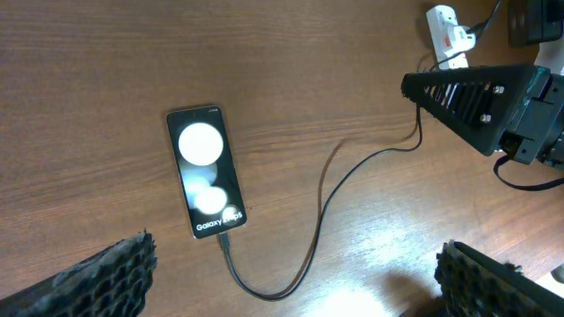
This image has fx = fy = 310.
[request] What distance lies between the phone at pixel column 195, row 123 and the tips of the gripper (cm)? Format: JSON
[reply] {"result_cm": 34}
